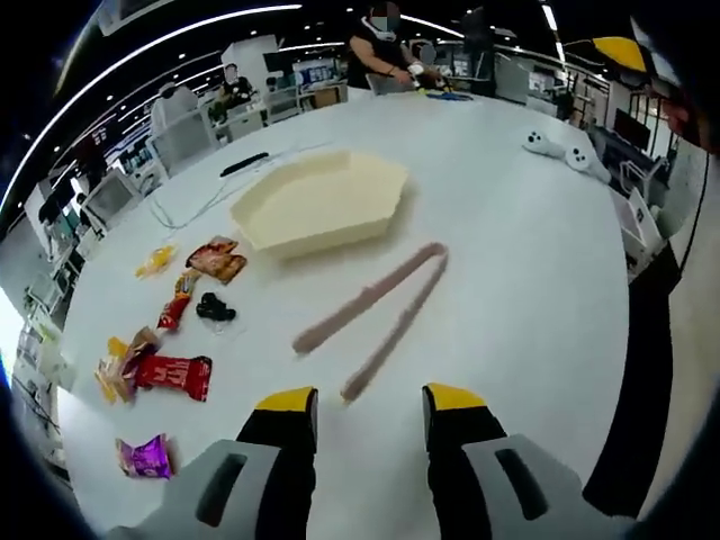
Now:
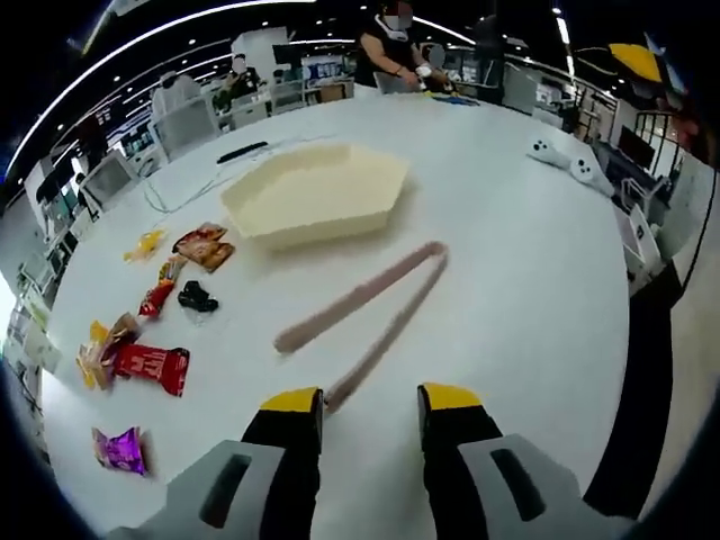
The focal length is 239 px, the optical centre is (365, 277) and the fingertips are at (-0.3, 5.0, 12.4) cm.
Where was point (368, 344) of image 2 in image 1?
[375, 346]
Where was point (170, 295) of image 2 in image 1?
[187, 307]
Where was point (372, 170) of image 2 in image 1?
[372, 177]
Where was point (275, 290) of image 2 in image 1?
[288, 297]
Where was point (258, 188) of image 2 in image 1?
[263, 200]
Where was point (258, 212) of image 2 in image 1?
[265, 223]
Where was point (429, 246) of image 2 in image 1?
[430, 247]
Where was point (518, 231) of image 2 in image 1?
[515, 226]
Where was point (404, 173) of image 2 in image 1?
[403, 180]
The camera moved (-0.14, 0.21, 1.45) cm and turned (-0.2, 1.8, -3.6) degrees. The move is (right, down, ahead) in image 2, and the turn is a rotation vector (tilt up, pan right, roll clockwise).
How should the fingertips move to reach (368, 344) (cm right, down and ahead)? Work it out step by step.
Match in image 1: (375, 346)
Lens distortion: small
Without the rotation = (375, 346) rotated by (0.2, -1.8, 3.6) degrees = (363, 345)
Disparity in x = 363 - 368 = -5 px, too small to triangulate
Depth ≈ 14.3 cm
Right of the camera ≈ 0.2 cm
Down from the camera ≈ 4.2 cm
From the fingertips = (right, down, depth) - fingertips = (0.2, 4.2, 14.3) - (-0.3, 5.0, 12.4) = (0.5, -0.8, 1.9) cm
Is that point where the fingertips would close? no
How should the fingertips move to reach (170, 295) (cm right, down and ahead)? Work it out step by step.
Match in image 1: (187, 307)
Lens distortion: too large to triangulate
Depth ≈ 17.6 cm
Right of the camera ≈ -19.2 cm
Down from the camera ≈ 1.8 cm
From the fingertips = (right, down, depth) - fingertips = (-19.2, 1.8, 17.6) - (-0.3, 5.0, 12.4) = (-18.9, -3.2, 5.2) cm
Is that point where the fingertips would close? no
